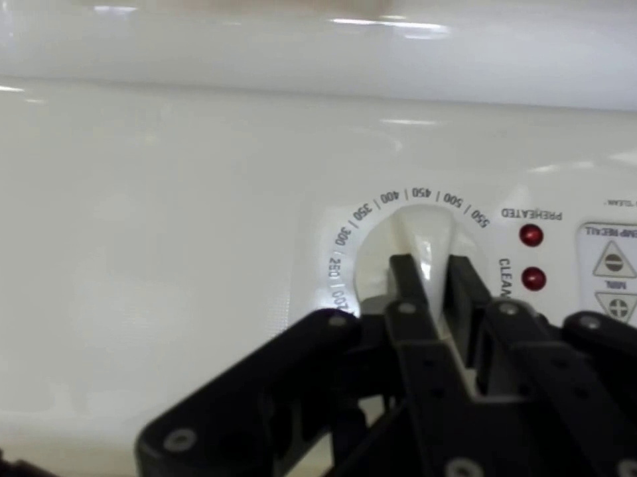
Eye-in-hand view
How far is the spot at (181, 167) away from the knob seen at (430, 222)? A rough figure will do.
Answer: The distance is about 0.10 metres.
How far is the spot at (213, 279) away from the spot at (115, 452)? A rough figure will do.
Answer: The distance is about 0.07 metres.
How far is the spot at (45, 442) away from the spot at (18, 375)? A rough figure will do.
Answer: The distance is about 0.03 metres.
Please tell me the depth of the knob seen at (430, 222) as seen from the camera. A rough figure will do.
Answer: I'd say 0.18 metres.
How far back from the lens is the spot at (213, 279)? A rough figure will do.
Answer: About 0.19 metres from the camera.
